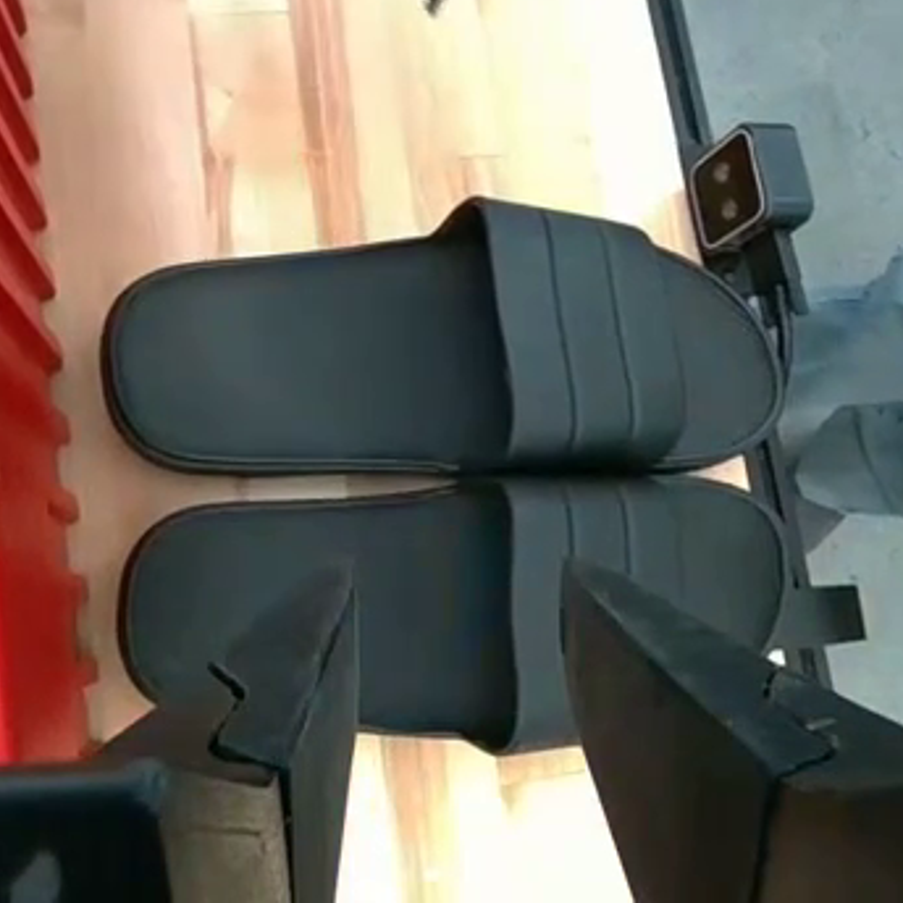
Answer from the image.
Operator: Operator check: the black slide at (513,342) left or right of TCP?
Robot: right
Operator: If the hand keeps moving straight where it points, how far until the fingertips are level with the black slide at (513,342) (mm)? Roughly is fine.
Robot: 209 mm
